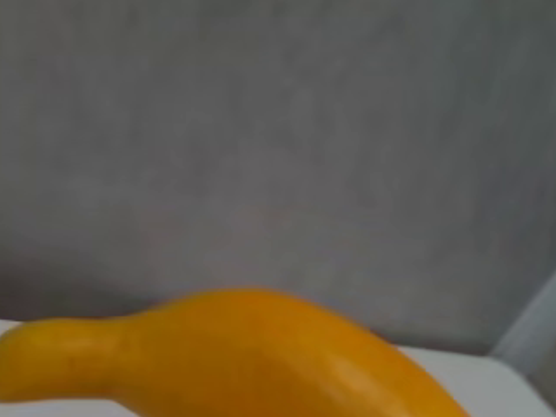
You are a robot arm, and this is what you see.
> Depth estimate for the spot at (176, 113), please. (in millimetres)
517
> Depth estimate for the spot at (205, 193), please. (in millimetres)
558
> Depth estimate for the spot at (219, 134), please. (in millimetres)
537
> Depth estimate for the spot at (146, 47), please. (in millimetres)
486
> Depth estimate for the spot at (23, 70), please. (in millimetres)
466
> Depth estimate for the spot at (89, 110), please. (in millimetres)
494
